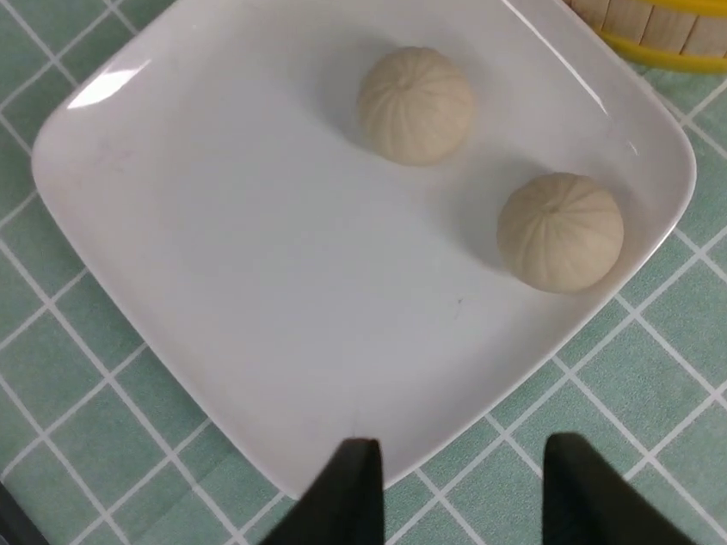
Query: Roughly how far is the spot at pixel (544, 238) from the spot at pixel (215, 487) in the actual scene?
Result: Around 18.3cm.
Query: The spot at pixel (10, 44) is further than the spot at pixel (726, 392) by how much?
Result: Around 9.7cm.
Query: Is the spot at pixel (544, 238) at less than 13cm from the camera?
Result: No.
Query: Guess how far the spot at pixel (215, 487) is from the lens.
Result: Around 35.4cm.
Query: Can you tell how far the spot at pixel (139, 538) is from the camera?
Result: Around 35.6cm.
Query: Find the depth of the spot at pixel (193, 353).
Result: Around 36.7cm.
